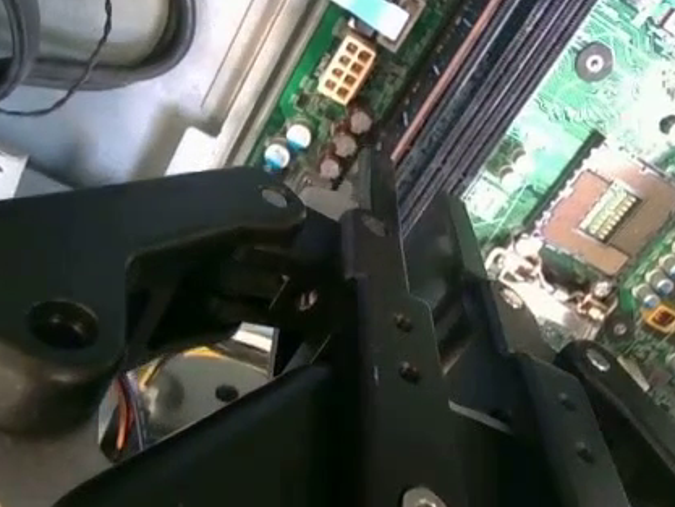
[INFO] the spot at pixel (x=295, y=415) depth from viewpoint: 78 millimetres
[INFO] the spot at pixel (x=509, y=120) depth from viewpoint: 198 millimetres
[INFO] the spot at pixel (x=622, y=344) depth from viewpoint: 247 millimetres
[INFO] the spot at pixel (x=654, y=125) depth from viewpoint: 203 millimetres
